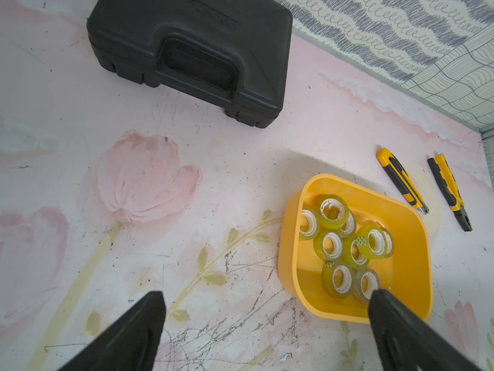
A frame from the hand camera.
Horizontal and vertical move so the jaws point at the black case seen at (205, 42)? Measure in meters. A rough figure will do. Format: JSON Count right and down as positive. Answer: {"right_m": -0.08, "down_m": -0.11}
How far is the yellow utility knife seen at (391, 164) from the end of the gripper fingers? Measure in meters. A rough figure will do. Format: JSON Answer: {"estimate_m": 0.42}
